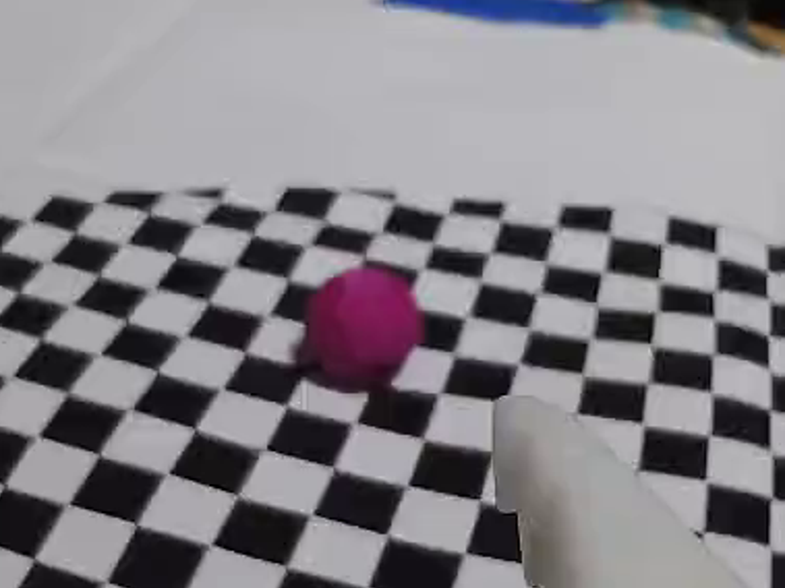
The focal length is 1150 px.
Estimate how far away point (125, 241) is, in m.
0.388
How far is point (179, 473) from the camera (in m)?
0.292
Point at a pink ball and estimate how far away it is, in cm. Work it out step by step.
Position in the image: (365, 321)
Endpoints: (319, 368), (404, 283)
Size in the image = sqrt((404 - 319)**2 + (368 - 283)**2) = 120 px
Physical size ~ 3.4 cm
Depth = focal length * physical size / size in the image = 1150 * 3.4 / 120 = 32.6 cm
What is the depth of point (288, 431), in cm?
31.2
